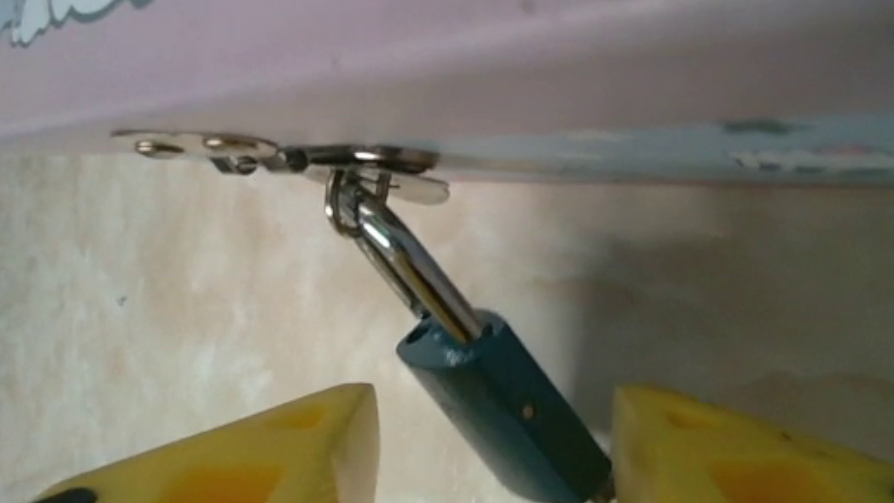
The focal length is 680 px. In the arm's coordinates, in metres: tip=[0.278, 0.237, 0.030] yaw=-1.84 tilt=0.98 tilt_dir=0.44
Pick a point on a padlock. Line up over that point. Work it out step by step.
Padlock: pixel (503, 405)
Where the gripper would land: (497, 417)
Error right in the picture: about 0.006 m
Error up in the picture: about 0.003 m
Picture right, in the arm's axes = (cos(yaw), sin(yaw)) = (cos(-1.84), sin(-1.84)) = (-0.266, -0.964)
Picture up, in the arm's axes = (-sin(yaw), cos(yaw)) = (0.964, -0.266)
Move = error right * picture right + error up * picture up = 0.006 * (-0.266, -0.964) + 0.003 * (0.964, -0.266) = (0.001, -0.007) m
New position = tip + move = (0.278, 0.237) + (0.001, -0.007) = (0.279, 0.230) m
Length of the move = sqrt(0.001^2 + (-0.007)^2) = 0.007 m
Lined up already (within 0.02 m)? 0.007 < 0.02, so yes
